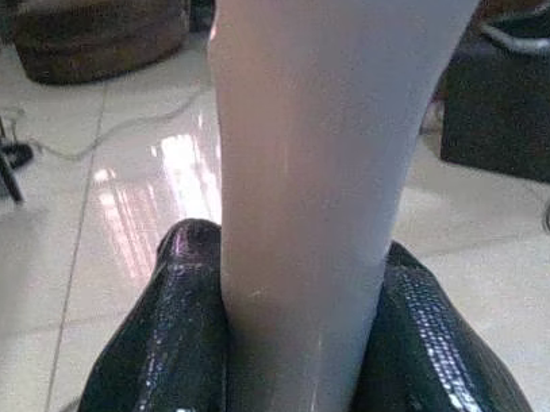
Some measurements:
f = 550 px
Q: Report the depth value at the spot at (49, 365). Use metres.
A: Roughly 0.938 m.
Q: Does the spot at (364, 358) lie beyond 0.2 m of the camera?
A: Nope.
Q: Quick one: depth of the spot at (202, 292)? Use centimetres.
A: Roughly 6.7 cm.
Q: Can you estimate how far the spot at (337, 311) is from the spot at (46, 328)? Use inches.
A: Roughly 41.7 in.
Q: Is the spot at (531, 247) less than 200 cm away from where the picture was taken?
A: Yep.
